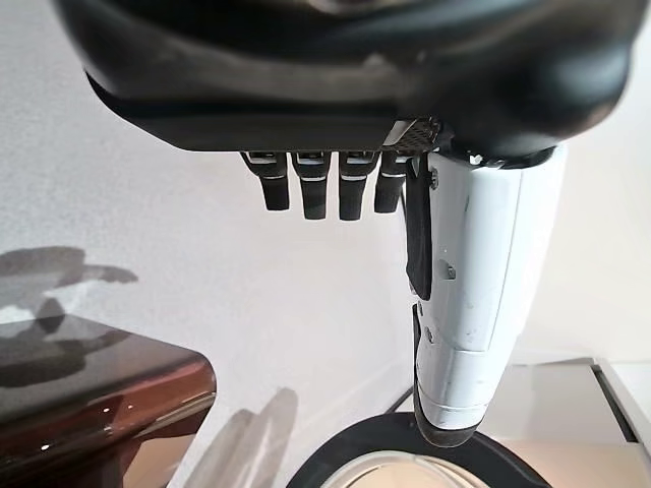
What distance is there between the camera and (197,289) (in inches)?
26.04

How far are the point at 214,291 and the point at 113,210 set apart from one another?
23.8 cm

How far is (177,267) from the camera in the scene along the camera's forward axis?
0.633m

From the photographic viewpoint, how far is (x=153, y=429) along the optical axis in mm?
246

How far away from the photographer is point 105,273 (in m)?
0.536

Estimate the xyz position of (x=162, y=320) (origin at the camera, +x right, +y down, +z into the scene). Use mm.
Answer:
(-309, 146, 598)

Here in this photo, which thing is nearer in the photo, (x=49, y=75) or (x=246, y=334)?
(x=49, y=75)

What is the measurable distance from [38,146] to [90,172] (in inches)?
2.76

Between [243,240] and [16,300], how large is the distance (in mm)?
398

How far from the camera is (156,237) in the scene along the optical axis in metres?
0.607

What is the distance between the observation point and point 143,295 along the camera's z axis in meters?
0.578

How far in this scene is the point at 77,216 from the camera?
1.692ft

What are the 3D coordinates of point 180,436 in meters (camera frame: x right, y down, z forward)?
(-0.127, 0.164, 0.275)

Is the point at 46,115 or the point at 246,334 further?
the point at 246,334

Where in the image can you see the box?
(91, 397)

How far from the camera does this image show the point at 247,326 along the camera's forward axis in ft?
2.449

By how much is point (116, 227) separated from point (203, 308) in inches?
8.65
